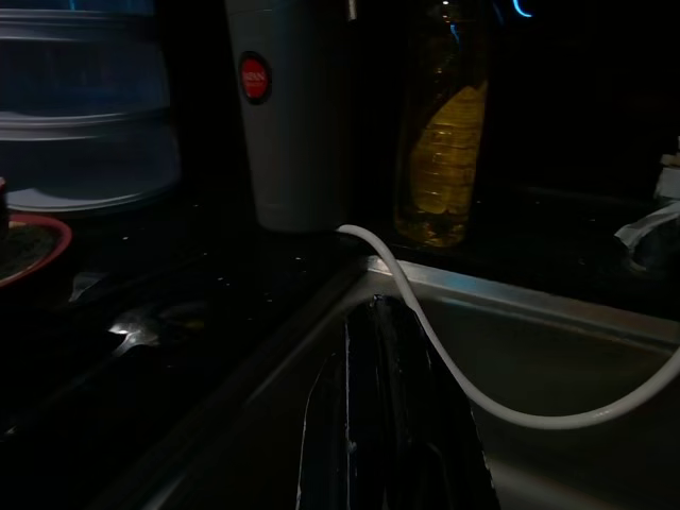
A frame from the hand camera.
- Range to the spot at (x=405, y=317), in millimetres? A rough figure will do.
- 92 mm
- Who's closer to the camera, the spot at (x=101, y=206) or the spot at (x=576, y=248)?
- The spot at (x=576, y=248)
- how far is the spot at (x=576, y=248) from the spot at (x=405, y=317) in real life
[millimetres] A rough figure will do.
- 421 mm
